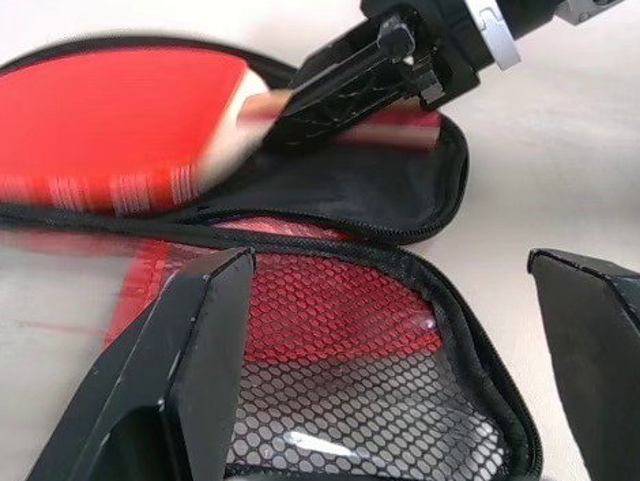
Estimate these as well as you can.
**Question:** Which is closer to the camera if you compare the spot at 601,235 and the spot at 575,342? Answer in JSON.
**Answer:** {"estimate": "spot at 575,342"}

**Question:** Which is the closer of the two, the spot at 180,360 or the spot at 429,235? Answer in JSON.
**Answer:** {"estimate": "spot at 180,360"}

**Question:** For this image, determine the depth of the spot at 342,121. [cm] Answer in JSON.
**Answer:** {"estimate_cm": 23.1}

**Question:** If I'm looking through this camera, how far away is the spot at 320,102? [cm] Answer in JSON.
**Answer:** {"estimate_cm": 22.2}

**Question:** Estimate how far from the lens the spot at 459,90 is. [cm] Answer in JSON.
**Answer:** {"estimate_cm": 22.4}

